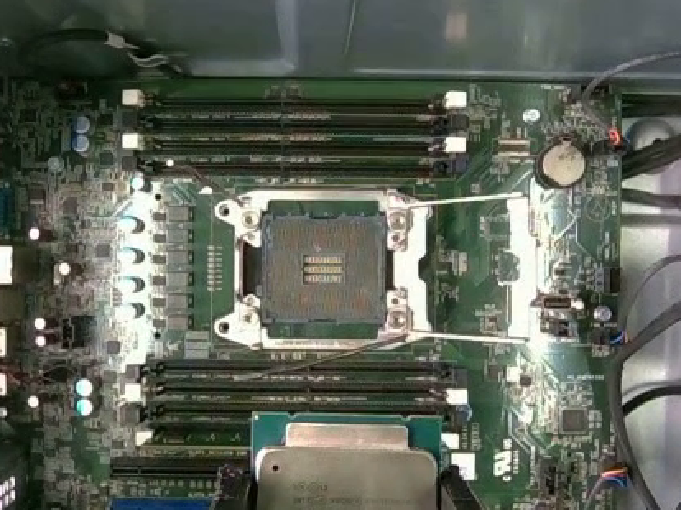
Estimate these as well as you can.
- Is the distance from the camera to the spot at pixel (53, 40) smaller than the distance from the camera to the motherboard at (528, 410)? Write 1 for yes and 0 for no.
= 1
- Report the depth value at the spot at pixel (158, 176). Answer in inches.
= 12.2
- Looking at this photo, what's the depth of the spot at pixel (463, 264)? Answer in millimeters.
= 317
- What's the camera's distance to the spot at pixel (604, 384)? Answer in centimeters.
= 31.9
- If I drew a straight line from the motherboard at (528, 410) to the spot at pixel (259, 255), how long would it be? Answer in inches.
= 5.9
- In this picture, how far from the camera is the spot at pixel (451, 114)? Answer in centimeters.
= 30.2
